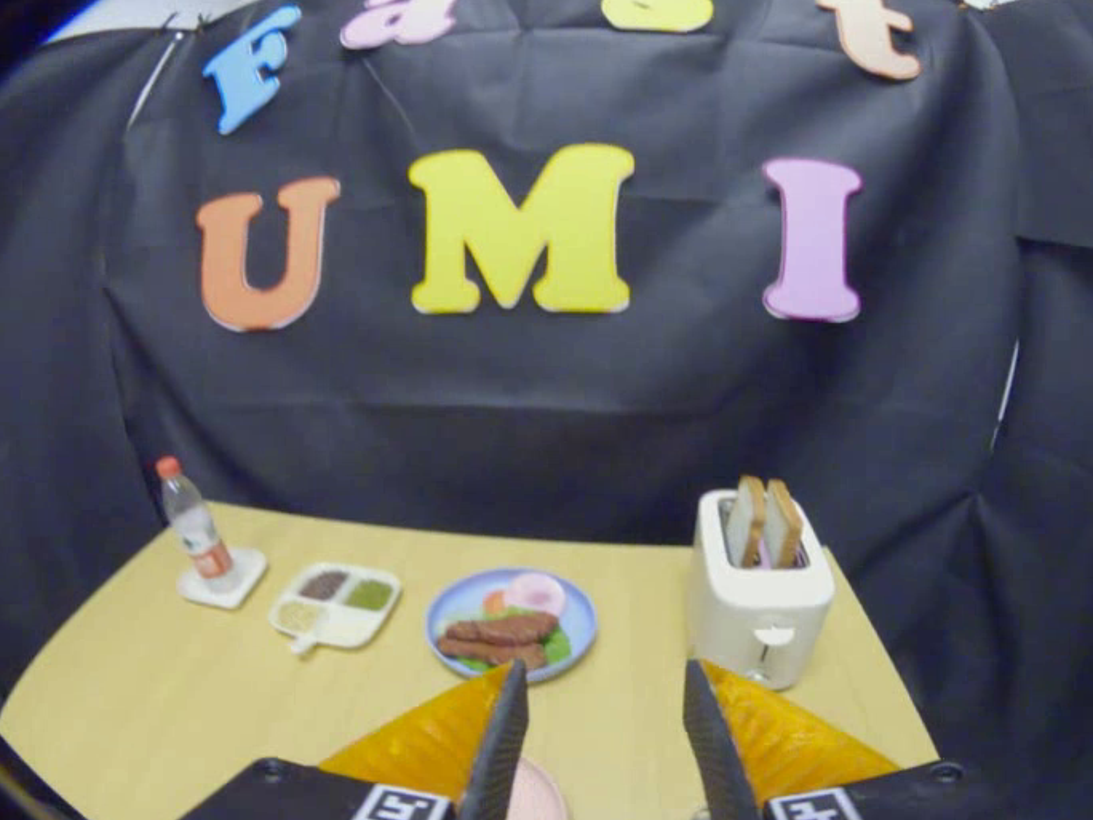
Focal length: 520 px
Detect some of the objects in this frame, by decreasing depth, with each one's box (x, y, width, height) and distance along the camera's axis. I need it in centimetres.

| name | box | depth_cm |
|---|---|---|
| colorful foam letter | [762, 158, 101, 163] | 73.1 |
| colorful foam letter | [409, 144, 225, 169] | 69.3 |
| colorful foam letter | [197, 176, 143, 155] | 68.4 |
| blue plate | [427, 567, 169, 116] | 60.4 |
| white divided sauce dish | [268, 563, 135, 92] | 55.5 |
| brown meat | [443, 611, 115, 35] | 54.4 |
| bread slice | [725, 475, 42, 94] | 52.7 |
| bread slice | [764, 480, 40, 89] | 51.3 |
| white toaster | [687, 489, 147, 200] | 43.1 |

